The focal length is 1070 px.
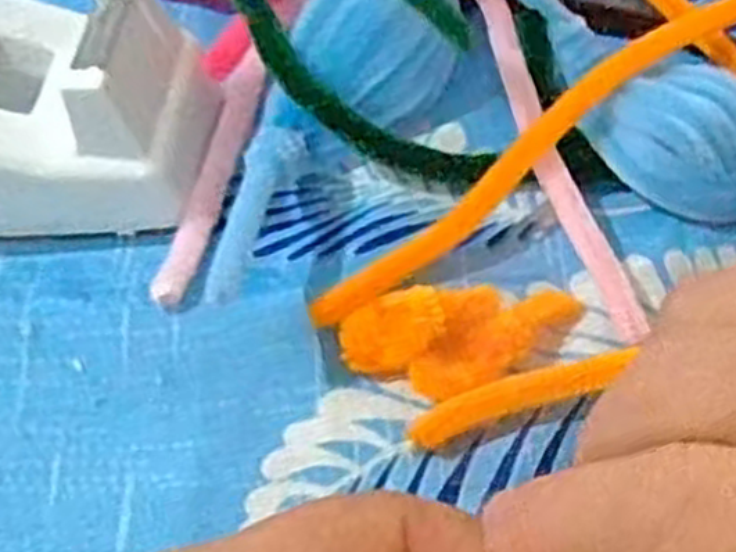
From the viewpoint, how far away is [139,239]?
27.5 centimetres

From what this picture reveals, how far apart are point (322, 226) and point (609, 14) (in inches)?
3.83

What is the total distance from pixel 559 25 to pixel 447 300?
8.6 cm

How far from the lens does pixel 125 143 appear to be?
0.25 m

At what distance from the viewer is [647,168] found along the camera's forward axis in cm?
24.4

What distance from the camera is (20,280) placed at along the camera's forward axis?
0.27 metres

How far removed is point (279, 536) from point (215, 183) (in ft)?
0.44

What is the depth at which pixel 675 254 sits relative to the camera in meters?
0.24

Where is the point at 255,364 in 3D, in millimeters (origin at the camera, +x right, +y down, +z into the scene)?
(-23, 20, 248)

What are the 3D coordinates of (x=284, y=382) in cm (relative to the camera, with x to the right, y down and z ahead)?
(-1.6, 2.4, 24.5)

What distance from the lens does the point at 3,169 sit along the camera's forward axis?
26.5 centimetres

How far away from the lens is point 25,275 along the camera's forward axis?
0.27 m

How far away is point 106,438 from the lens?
246 mm

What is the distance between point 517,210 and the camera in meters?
0.26

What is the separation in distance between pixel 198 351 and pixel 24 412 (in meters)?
0.04

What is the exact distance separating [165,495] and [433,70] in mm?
121

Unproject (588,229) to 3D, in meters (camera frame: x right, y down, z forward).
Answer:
(0.052, -0.011, 0.242)
